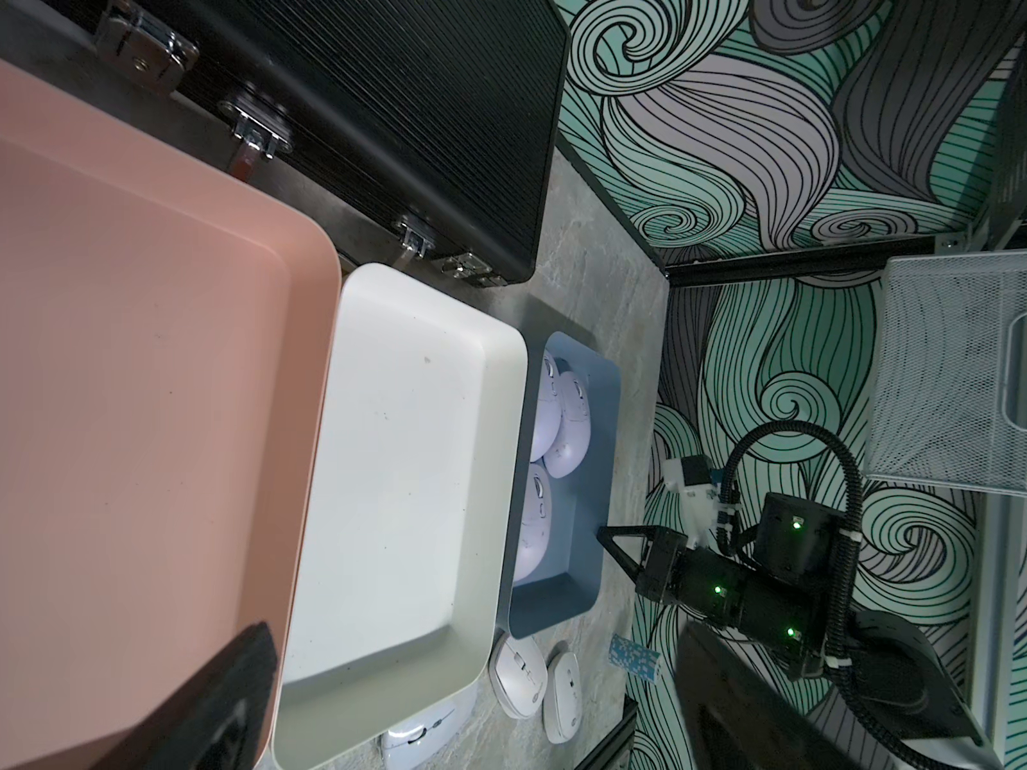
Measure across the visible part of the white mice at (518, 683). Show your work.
Real span ≈ 7.8 cm
Opposite edges: (518, 639), (518, 718)
Span in pixels = 718 − 639 = 79 px
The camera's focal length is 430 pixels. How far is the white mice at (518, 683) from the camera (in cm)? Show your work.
Depth = focal length × real span / span in pixels = 430 × 7.8 / 79 = 42.5 cm
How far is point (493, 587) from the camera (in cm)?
36.3
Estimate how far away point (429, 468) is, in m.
0.348
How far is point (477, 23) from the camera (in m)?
0.273
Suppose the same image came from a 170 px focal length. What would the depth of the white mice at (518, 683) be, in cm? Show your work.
Depth = focal length × real span / span in pixels = 170 × 7.8 / 79 = 16.8 cm
